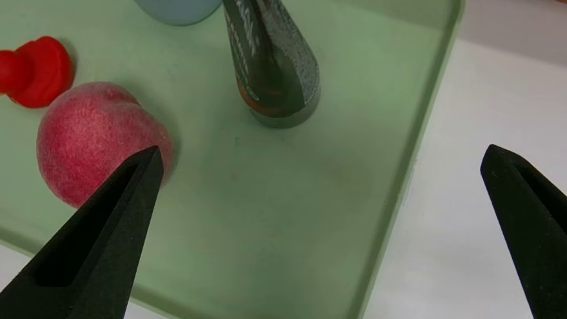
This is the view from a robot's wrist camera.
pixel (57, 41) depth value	0.283 m
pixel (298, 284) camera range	0.251 m
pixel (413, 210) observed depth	0.255 m
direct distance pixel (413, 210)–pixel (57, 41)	0.258 m
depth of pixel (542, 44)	0.269 m
